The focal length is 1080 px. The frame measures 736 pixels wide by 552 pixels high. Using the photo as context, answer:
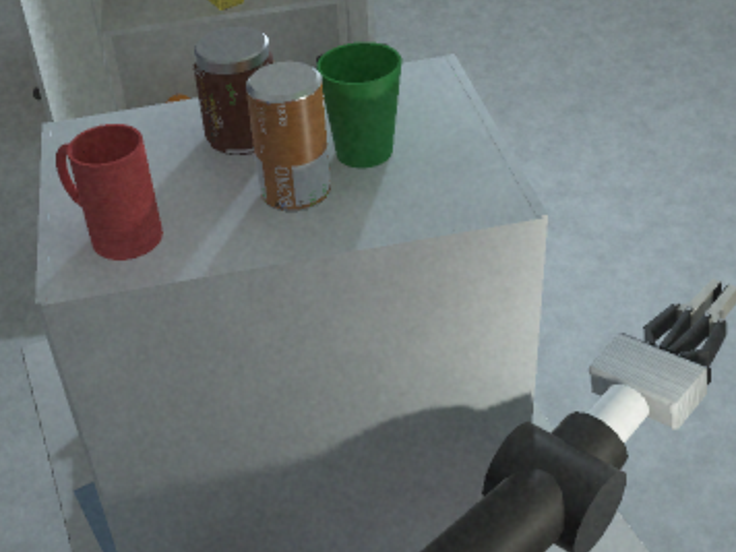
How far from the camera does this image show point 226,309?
3.124 ft

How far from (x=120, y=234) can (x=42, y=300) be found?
89mm

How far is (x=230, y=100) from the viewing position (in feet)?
3.347

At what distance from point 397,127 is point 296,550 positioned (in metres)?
0.477

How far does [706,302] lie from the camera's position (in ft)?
3.846

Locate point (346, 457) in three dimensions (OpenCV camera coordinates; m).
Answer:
(-0.023, 0.187, 1.110)

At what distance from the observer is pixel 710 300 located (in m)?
1.179

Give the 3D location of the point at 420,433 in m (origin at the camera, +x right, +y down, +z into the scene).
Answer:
(0.053, 0.160, 1.109)

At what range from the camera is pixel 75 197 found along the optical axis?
3.190 ft

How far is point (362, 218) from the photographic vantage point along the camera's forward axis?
97.8cm

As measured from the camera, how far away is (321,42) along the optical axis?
2.706 metres

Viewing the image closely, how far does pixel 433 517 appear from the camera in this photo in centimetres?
120.2

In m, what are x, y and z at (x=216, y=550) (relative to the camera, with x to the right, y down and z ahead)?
(-0.165, 0.300, 1.164)

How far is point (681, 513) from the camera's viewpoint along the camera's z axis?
6.959 ft
